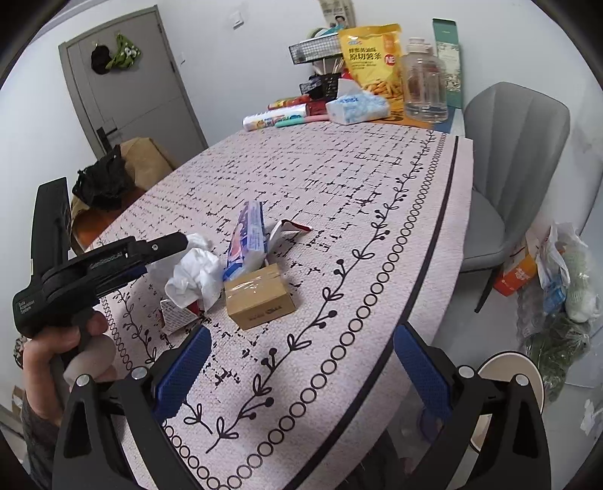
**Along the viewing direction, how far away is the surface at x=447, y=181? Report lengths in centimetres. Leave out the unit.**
25.0

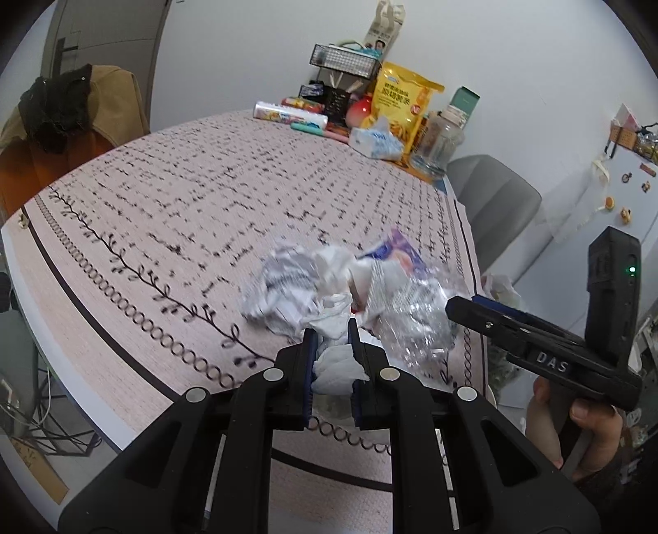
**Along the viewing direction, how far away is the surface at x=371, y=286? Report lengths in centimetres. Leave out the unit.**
18.8

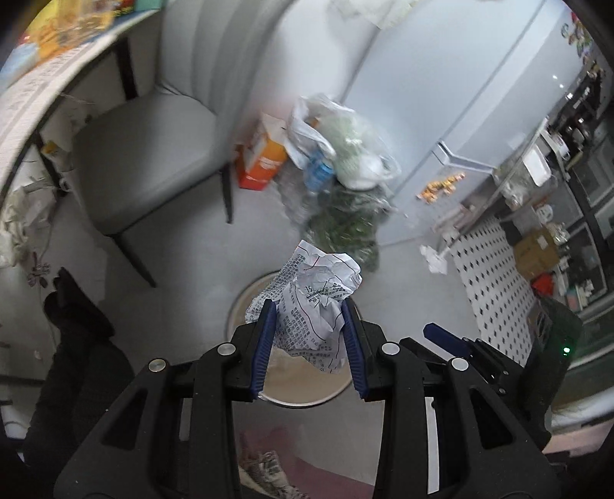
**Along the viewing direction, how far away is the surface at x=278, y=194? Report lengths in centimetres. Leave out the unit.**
102.7

